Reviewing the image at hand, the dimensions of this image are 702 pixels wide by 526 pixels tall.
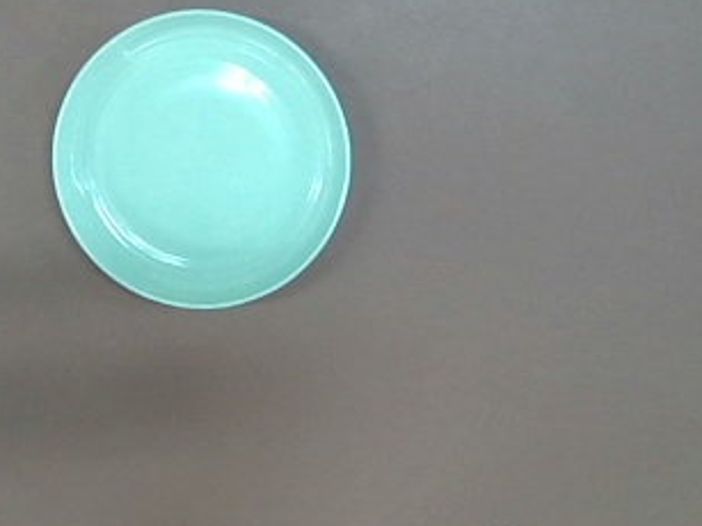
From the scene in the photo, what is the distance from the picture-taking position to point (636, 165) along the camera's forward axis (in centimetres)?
62.5

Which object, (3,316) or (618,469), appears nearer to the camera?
(3,316)

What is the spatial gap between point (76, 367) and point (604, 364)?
377mm

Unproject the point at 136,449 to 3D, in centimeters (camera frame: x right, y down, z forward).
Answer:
(-15.7, 13.6, 63.9)

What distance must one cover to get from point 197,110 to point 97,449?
257 mm

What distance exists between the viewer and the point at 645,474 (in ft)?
2.19

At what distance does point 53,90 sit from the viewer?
0.59m

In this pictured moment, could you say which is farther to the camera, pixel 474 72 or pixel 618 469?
pixel 618 469

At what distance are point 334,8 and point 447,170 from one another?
0.13 metres

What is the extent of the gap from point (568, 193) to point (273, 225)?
20.5 centimetres

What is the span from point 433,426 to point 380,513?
76 millimetres

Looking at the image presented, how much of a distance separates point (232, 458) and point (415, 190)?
0.23m

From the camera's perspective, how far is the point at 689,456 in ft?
2.19

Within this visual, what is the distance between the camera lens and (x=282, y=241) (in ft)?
2.00

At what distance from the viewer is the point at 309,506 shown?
65.5cm

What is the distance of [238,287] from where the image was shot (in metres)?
0.60

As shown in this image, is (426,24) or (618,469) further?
(618,469)

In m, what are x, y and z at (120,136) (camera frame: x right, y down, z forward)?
(-0.159, -0.087, 0.593)

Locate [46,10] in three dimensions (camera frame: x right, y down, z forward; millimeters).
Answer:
(-207, -172, 578)

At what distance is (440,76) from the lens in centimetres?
60.5

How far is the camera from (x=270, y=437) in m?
0.64
